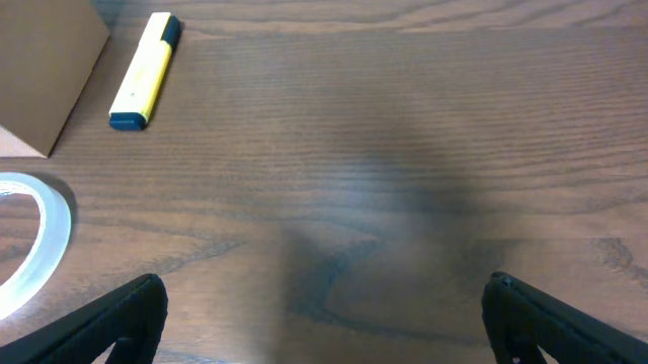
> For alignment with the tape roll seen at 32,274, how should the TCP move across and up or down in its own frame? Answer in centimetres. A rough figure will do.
Left 16 centimeters / down 5 centimeters.
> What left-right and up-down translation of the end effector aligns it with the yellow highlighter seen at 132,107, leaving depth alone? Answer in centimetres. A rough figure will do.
Left 13 centimeters / up 2 centimeters.
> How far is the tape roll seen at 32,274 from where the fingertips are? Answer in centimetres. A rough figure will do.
Around 19 centimeters.
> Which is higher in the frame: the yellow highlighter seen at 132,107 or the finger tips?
The yellow highlighter seen at 132,107.
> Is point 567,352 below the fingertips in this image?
Yes.
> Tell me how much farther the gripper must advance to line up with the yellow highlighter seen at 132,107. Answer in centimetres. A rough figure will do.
Around 16 centimeters.
